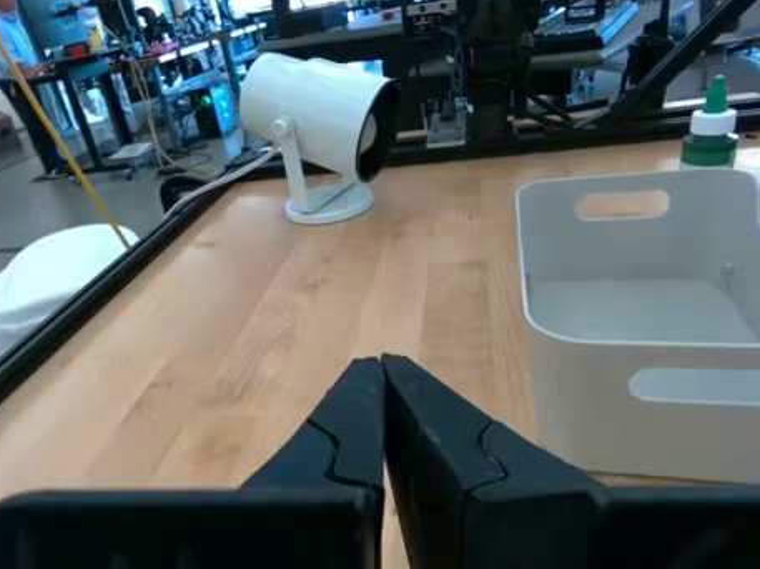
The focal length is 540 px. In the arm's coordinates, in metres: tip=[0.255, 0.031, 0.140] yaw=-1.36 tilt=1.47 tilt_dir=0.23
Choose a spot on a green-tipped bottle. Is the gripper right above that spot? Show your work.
Green-tipped bottle: pixel (710, 143)
Spot straight below the gripper: below the picture
Offset right in the picture ≈ 0.280 m
Offset up in the picture ≈ 0.331 m
Picture right, in the arm's axes = (cos(yaw), sin(yaw)) = (cos(-1.36), sin(-1.36)) = (0.209, -0.978)
Picture up, in the arm's axes = (-sin(yaw), cos(yaw)) = (0.978, 0.209)
Move = offset right × picture right + offset up × picture up = 0.280 × (0.209, -0.978) + 0.331 × (0.978, 0.209) = (0.382, -0.205) m
New position = tip + move = (0.255, 0.031) + (0.382, -0.205) = (0.637, -0.174) m
Distance to move = √(0.382² + (-0.205)²) = 0.434 m
Lined up (within 0.02 m)? 0.434 ≥ 0.02, so no
